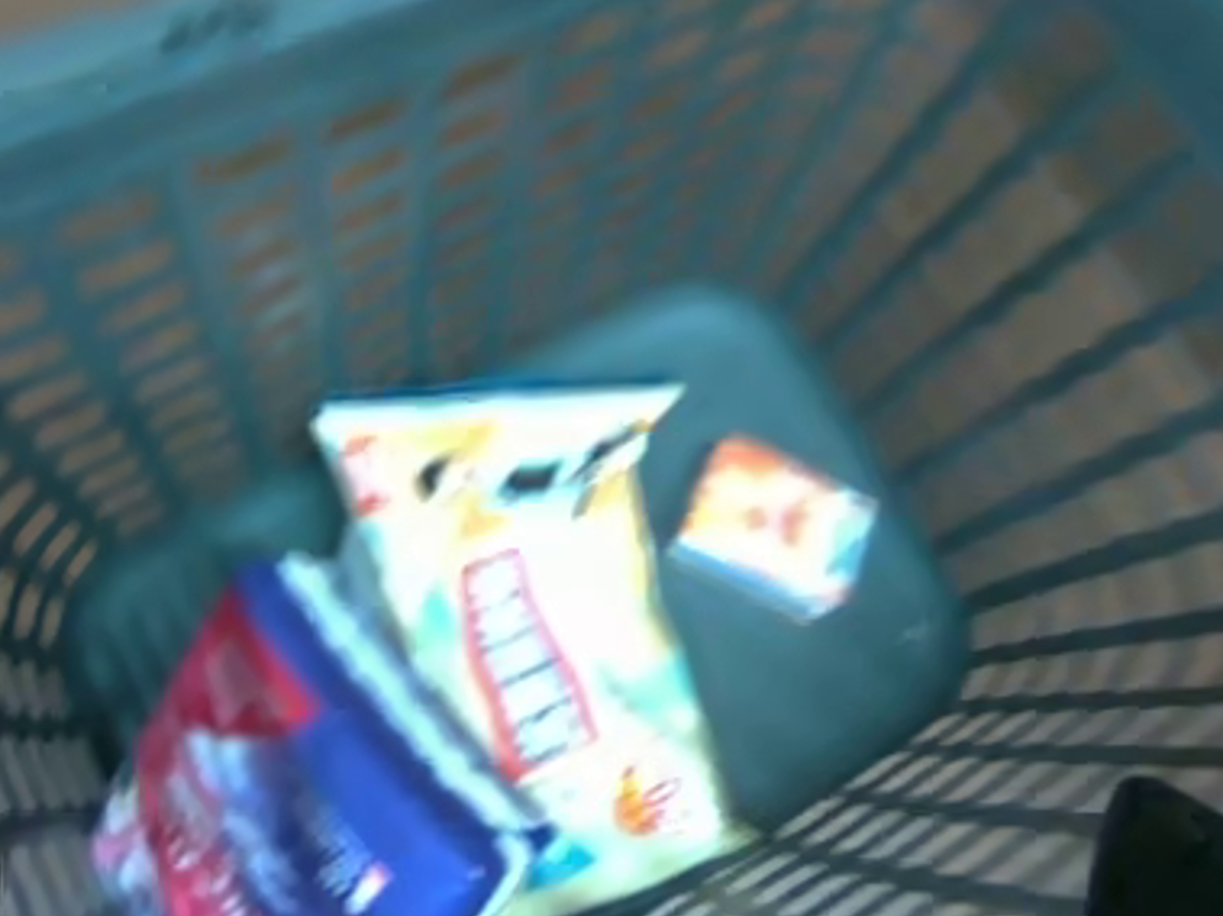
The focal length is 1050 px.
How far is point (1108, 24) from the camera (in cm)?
30.9
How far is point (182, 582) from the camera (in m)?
0.437
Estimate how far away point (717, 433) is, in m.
0.502
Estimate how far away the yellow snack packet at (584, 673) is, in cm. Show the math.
Actual span: about 20.2 cm
Opposite edges: (490, 391), (654, 880)
Span in pixels = sqrt((654 - 490)^2 + (880 - 391)^2) = 516 px
Distance from the camera = focal length * actual span / span in pixels = 1050 * 20.2 / 516 = 41.1 cm
